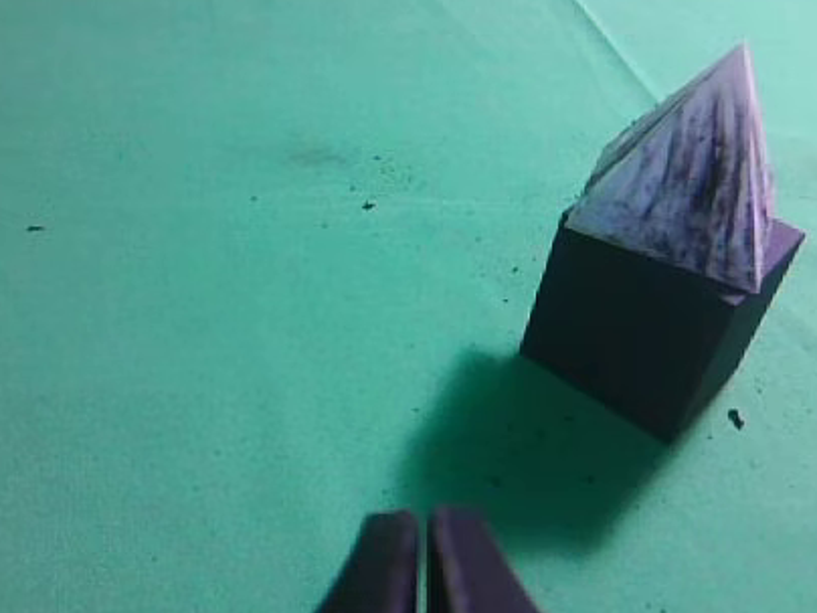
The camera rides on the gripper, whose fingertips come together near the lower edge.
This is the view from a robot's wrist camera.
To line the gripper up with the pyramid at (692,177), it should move 7 cm to the right and 2 cm up.
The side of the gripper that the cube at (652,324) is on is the right.
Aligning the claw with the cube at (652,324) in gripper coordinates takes 6 cm to the right and 3 cm down.
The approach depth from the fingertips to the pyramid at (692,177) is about 16 cm.
